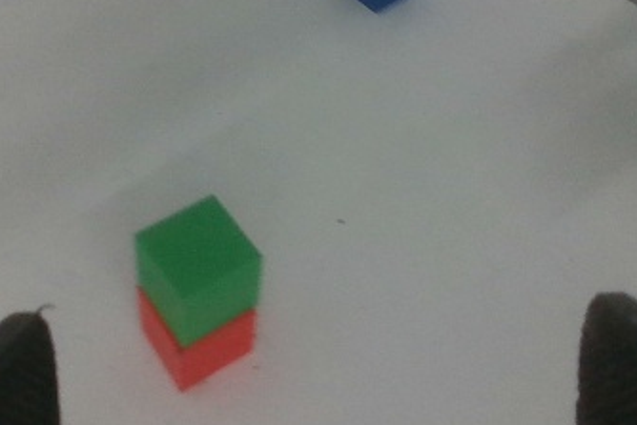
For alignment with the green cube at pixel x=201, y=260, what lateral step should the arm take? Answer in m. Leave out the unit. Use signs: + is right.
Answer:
-0.048
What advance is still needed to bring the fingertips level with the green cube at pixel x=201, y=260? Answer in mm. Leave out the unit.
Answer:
291
